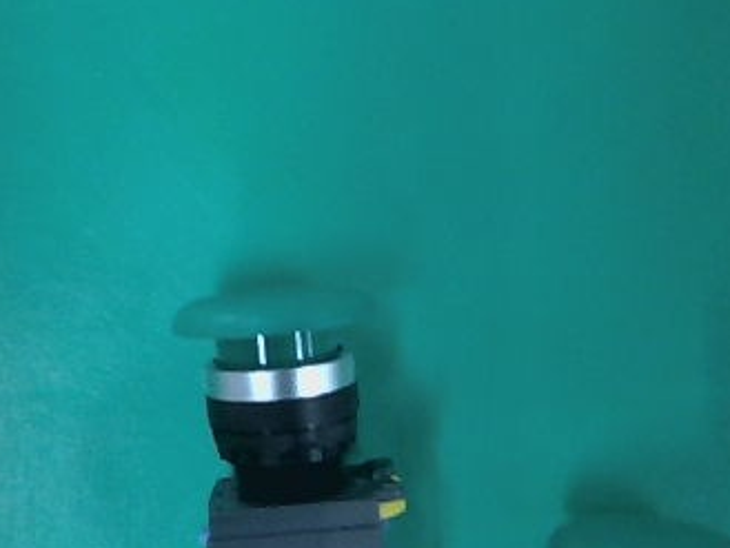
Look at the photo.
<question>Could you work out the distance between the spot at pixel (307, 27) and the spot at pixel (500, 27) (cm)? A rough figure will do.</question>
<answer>4 centimetres or so.</answer>
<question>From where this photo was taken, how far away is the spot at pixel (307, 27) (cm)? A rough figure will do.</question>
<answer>The depth is 21 centimetres.</answer>
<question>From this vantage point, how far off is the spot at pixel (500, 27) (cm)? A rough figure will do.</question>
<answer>Approximately 22 centimetres.</answer>
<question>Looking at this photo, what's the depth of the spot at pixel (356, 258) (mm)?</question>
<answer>I'd say 216 millimetres.</answer>
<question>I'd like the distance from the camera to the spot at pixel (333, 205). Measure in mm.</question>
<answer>I'd estimate 216 millimetres.</answer>
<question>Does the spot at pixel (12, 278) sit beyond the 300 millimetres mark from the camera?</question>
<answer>nope</answer>
